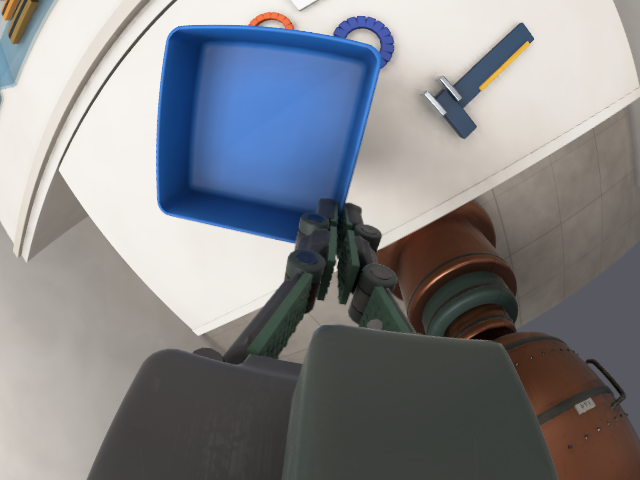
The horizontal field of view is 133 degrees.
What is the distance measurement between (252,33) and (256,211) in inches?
4.98

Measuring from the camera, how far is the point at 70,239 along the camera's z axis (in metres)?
1.034

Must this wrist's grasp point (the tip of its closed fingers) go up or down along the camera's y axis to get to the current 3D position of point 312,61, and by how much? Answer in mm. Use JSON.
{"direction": "up", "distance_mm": 117}

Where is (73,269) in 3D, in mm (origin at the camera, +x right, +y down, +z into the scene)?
(-1247, 149, 996)

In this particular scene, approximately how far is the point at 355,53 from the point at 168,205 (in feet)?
0.542

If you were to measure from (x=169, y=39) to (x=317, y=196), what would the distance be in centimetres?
15.7

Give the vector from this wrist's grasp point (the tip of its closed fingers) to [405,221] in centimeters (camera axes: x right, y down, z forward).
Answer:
(10.4, -1.8, 18.5)

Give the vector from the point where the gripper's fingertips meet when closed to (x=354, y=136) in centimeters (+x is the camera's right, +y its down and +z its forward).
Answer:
(1.1, -5.9, -0.7)

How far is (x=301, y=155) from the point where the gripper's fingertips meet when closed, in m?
0.067

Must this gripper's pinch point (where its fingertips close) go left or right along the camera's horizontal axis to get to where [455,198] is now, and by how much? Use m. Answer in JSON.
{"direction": "right", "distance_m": 0.169}

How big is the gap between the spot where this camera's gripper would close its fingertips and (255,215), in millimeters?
65

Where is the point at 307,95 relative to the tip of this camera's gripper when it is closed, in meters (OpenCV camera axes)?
(-0.019, -0.095, 0.004)

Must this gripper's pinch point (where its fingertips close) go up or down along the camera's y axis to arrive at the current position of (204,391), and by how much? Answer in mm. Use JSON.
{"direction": "down", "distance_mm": 33}

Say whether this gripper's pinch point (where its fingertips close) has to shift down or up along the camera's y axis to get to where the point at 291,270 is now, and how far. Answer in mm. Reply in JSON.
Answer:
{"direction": "down", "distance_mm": 19}

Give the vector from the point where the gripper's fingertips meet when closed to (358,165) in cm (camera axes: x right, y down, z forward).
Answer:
(3.6, -8.4, 15.4)

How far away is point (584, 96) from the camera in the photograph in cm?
23.2

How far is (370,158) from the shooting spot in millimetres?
320

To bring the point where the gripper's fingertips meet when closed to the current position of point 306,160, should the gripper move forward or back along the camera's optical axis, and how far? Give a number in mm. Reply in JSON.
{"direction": "forward", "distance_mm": 28}

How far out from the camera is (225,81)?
17.2cm

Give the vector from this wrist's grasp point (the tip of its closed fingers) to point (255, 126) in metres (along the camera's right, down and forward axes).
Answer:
(-0.058, -0.078, 0.017)
